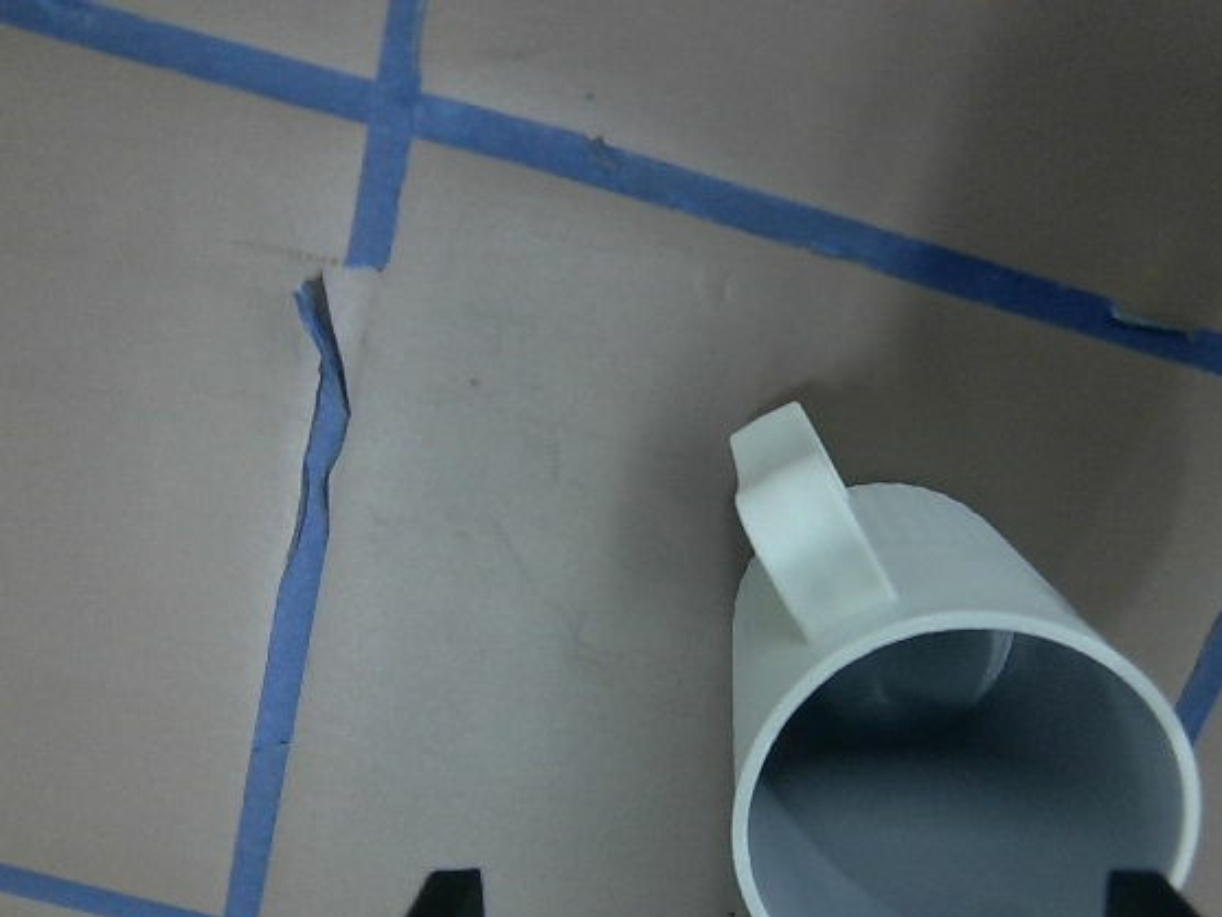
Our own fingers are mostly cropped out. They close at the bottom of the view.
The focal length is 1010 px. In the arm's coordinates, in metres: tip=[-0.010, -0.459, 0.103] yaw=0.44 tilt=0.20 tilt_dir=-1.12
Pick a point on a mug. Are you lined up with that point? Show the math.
Mug: pixel (953, 755)
Where the gripper would land: (754, 622)
Error right in the picture ≈ 0.050 m
Error up in the picture ≈ -0.031 m
Picture right, in the arm's axes = (cos(yaw), sin(yaw)) = (cos(0.44), sin(0.44)) = (0.905, 0.426)
Picture up, in the arm's axes = (-sin(yaw), cos(yaw)) = (-0.426, 0.905)
Move = error right × picture right + error up × picture up = 0.050 × (0.905, 0.426) + (-0.031) × (-0.426, 0.905) = (0.058, -0.007) m
Goal = tip + move = (-0.010, -0.459) + (0.058, -0.007) = (0.048, -0.466) m
Distance to move = √(0.058² + (-0.007)²) = 0.058 m
Lined up (within 0.02 m)? 0.058 ≥ 0.02, so no
